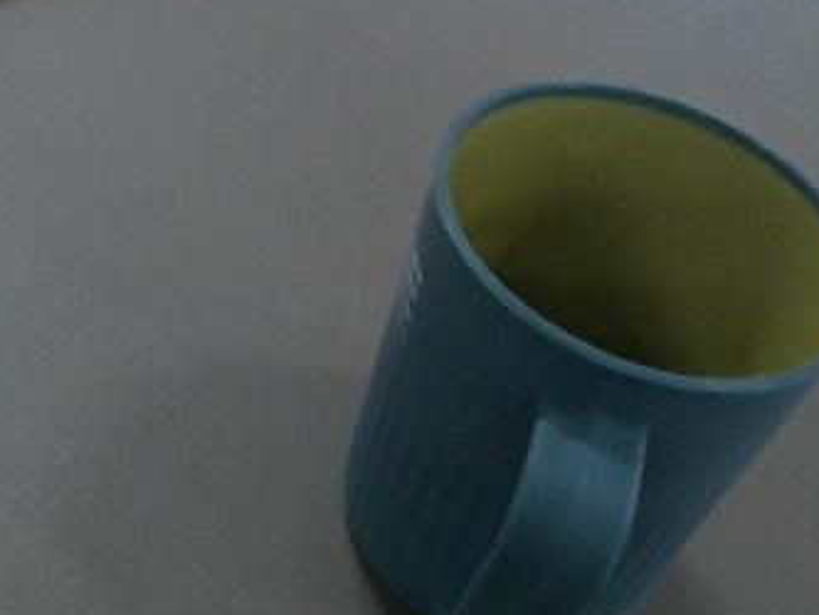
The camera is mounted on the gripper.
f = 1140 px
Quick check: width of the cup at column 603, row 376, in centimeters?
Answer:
The cup at column 603, row 376: about 7 cm.
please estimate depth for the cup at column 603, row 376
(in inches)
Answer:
Close to 7 in.
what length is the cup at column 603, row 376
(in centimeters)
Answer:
It's about 12 cm long.
